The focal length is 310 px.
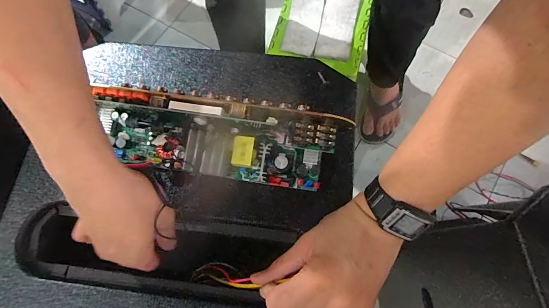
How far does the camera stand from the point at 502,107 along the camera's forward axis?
0.584 feet

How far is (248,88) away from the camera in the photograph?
357 mm

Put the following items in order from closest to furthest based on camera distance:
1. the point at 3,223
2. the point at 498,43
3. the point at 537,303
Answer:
1. the point at 498,43
2. the point at 537,303
3. the point at 3,223

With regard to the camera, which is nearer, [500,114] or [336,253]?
[500,114]

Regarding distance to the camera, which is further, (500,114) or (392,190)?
(392,190)

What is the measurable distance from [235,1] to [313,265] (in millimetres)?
525

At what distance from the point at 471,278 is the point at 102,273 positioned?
1.456 ft

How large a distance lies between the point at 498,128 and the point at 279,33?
26.74 inches

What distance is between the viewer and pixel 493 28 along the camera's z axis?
0.184 meters

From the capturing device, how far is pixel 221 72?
1.201 feet

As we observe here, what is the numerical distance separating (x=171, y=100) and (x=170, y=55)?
0.370 ft

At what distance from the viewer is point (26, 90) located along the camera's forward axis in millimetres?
192

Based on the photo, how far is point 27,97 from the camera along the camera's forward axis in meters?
0.194

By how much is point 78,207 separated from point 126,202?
0.038m

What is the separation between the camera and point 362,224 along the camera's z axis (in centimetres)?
26.4

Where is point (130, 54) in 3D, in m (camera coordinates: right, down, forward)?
(-0.175, -0.121, 0.376)

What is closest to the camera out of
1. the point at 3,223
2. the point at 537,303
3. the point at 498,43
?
the point at 498,43

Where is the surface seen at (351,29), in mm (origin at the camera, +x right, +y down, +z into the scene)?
(193, -313, 774)

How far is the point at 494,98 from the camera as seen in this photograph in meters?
0.179

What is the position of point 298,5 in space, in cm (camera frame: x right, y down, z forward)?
(6.3, -38.9, 80.6)

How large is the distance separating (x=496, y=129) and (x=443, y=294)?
38.6 cm

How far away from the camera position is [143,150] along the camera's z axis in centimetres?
32.9

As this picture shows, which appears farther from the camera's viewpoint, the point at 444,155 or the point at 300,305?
the point at 300,305
